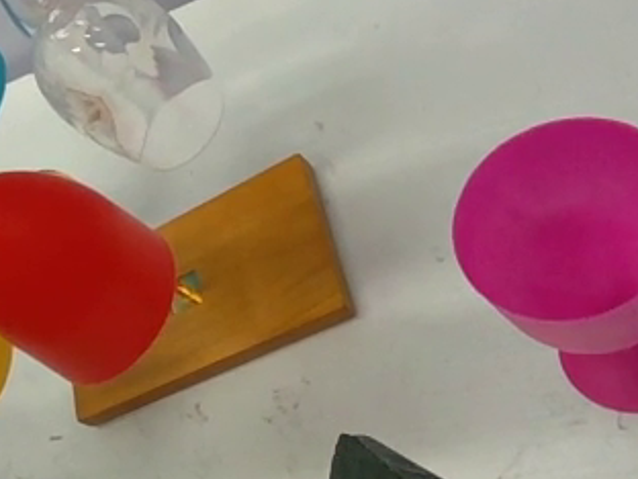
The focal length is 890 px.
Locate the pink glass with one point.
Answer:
(583, 246)

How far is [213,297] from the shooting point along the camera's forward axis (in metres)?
0.602

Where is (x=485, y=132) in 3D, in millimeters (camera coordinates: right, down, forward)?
(97, -63, 586)

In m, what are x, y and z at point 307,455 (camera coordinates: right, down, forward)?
(-0.007, 0.133, 0.549)

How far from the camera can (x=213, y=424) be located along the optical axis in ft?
1.921

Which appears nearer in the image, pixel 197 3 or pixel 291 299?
pixel 291 299

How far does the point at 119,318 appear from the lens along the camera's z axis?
386 mm

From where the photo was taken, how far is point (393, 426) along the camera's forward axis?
535 mm

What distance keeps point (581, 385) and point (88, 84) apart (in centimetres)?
29.8

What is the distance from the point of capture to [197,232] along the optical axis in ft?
2.064

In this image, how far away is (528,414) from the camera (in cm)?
50.8

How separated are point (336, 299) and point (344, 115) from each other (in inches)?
5.60

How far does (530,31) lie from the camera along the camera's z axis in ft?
1.976

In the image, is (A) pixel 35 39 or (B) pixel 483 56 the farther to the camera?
(B) pixel 483 56

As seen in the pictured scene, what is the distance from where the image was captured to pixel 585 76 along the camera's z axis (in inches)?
22.58

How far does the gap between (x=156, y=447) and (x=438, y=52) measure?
321mm

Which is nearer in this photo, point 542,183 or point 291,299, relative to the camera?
point 542,183

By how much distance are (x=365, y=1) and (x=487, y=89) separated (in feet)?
0.413
